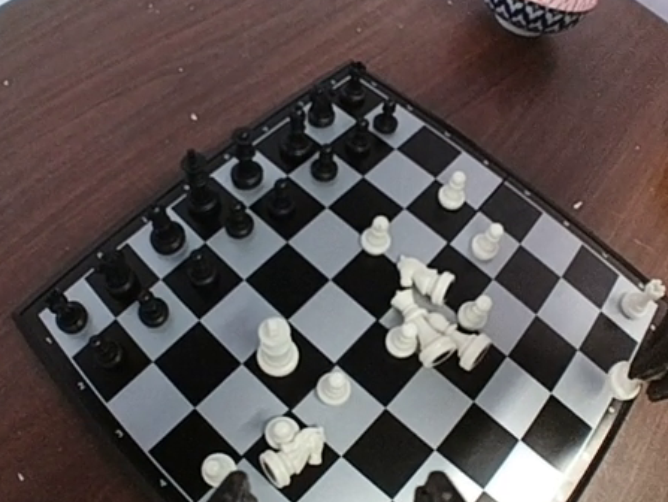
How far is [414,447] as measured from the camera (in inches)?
8.81

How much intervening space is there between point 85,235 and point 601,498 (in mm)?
335

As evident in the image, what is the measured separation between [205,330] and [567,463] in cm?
19.5

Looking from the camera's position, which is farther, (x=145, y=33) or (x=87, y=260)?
(x=145, y=33)

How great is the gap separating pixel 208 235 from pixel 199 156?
0.148 feet

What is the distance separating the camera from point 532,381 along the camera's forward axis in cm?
24.3

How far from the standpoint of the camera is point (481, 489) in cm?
21.5

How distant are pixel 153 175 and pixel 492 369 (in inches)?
9.14

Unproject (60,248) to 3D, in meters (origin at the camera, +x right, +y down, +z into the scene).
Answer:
(-0.166, 0.000, 0.275)

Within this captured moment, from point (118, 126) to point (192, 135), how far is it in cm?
5.6

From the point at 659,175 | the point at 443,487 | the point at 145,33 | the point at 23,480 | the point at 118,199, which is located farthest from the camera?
the point at 145,33

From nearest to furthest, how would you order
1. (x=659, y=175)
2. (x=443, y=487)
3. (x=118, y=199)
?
(x=443, y=487)
(x=118, y=199)
(x=659, y=175)

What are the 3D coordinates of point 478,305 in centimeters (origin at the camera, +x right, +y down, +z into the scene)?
(7.1, 2.7, 24.0)

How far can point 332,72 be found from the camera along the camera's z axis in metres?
0.338

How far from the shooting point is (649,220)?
12.65 inches

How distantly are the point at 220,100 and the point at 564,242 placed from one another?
24.9 cm

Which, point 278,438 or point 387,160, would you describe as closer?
point 278,438

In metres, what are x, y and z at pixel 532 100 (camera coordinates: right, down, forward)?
(0.159, -0.119, 0.368)

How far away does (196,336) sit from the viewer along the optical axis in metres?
0.241

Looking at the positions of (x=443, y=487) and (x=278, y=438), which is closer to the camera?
(x=443, y=487)

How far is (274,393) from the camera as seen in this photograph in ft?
0.758

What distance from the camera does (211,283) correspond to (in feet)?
0.830

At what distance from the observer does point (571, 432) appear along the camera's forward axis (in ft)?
0.755
